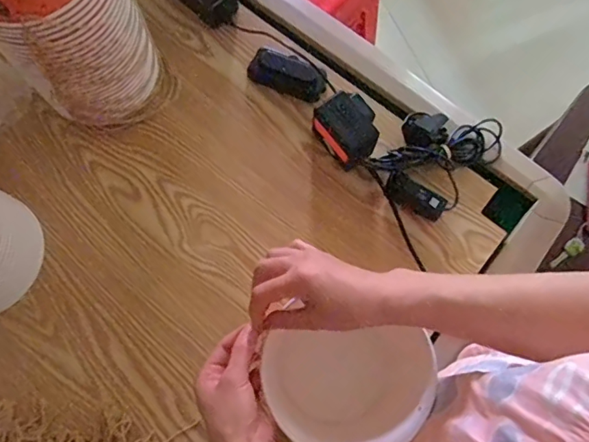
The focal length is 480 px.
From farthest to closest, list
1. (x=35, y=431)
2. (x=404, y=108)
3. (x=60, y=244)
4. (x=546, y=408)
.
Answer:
(x=404, y=108) > (x=60, y=244) > (x=35, y=431) > (x=546, y=408)

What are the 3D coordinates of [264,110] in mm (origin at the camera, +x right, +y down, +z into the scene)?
(-43, -154, 672)

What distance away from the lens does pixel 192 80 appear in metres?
0.68

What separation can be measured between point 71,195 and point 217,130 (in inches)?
8.43

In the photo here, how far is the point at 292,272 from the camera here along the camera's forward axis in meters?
0.41

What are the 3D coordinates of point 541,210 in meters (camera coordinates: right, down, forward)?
(0.319, -0.014, 0.640)

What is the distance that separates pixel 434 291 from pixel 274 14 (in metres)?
0.51

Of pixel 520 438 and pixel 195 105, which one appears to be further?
pixel 195 105

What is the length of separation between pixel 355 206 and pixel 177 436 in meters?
0.35

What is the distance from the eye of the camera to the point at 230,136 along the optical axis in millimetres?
659

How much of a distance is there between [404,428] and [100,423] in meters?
0.34

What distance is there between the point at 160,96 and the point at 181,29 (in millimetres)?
111

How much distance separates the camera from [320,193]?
0.64m

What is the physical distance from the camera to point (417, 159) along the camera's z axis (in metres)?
0.62

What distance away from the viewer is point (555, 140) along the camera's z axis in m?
1.01

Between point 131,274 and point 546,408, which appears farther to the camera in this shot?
point 131,274

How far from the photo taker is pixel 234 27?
2.270 ft

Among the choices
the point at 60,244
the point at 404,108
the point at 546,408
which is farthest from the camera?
the point at 404,108

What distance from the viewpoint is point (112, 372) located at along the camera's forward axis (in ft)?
1.87

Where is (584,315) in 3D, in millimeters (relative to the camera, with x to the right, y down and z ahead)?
(228, 74, 391)

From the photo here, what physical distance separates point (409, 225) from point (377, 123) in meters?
0.15

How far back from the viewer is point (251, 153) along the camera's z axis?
0.65 m

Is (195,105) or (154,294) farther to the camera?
(195,105)
